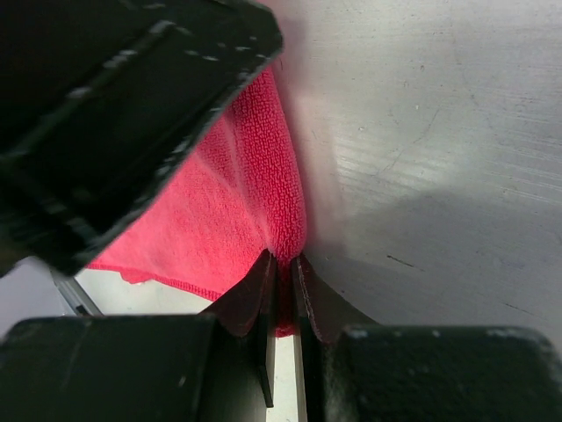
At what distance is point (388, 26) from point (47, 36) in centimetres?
8.2

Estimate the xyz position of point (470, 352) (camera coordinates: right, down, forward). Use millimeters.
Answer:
(17, 12, 32)

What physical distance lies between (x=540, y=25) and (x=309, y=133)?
71 millimetres

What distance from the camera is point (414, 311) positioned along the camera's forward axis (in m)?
0.116

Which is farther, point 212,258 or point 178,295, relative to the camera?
point 178,295

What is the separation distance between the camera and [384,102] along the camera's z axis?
0.103 metres

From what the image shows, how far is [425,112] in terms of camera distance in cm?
9.5

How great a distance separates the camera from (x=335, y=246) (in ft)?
0.438

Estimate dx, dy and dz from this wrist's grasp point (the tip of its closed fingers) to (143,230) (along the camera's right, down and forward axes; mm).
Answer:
(-93, -9, 75)

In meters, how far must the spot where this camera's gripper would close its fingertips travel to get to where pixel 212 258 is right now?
0.049

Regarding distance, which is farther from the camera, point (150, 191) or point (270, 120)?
point (270, 120)

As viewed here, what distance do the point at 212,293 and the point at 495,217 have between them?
0.148 metres

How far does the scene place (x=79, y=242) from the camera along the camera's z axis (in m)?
0.063

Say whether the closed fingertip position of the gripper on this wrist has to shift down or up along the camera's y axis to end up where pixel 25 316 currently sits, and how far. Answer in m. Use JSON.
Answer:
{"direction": "down", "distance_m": 0.183}

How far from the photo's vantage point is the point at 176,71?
0.267 ft

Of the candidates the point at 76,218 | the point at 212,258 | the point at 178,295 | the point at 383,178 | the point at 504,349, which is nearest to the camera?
the point at 504,349

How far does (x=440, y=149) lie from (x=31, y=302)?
2.776 ft

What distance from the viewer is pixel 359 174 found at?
11.6 centimetres

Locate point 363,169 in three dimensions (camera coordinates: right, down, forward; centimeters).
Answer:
(2.5, -1.6, 11.4)

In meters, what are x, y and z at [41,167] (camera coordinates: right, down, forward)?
(-0.045, -0.009, 0.062)

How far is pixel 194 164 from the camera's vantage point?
0.164m

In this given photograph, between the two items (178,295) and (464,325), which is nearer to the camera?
(464,325)

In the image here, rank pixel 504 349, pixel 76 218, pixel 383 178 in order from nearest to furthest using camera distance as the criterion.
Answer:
pixel 504 349
pixel 76 218
pixel 383 178

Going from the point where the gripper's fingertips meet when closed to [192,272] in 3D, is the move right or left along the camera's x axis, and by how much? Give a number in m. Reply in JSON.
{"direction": "left", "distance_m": 0.054}

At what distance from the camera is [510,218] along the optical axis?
8.7cm

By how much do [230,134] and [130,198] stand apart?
0.225 ft
